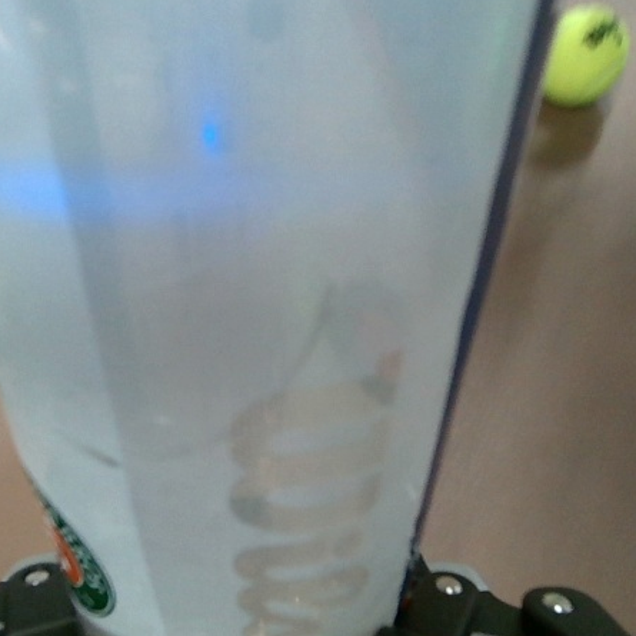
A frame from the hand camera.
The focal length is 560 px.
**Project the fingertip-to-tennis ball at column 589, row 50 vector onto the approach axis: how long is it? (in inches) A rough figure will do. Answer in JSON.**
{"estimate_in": 11}

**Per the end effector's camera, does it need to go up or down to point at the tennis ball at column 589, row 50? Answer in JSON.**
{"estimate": "up"}

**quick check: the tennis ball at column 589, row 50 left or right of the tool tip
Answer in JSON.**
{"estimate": "right"}

